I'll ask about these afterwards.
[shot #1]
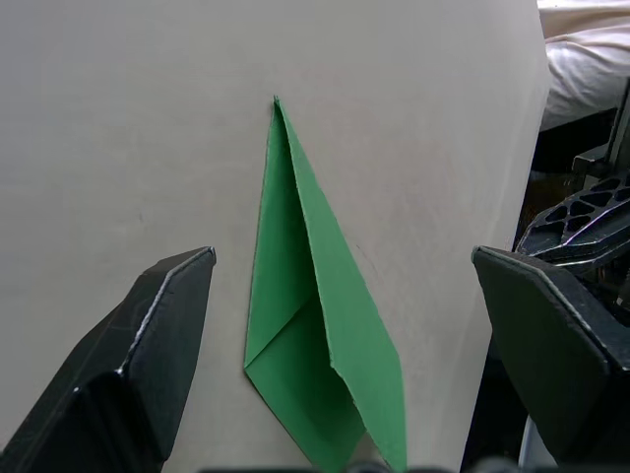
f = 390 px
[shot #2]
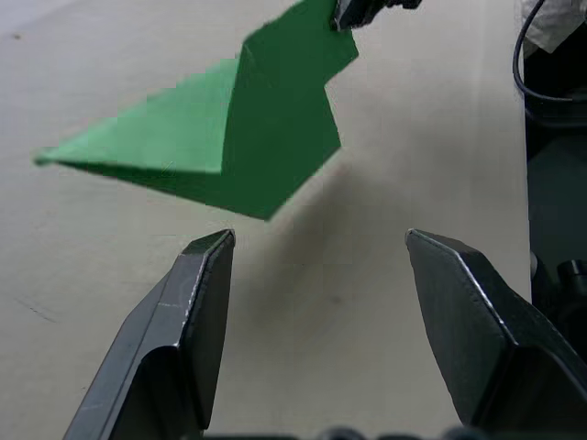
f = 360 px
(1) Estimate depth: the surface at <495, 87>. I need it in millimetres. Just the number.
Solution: 325
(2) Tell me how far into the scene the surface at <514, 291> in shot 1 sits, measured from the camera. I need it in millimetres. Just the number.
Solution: 82
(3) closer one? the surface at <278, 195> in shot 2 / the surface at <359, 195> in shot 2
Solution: surface at <278, 195> in shot 2
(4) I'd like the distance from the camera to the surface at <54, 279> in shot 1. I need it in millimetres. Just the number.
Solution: 82
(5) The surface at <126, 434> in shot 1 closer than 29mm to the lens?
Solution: no
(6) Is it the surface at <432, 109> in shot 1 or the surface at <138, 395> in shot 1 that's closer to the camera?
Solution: surface at <138, 395> in shot 1
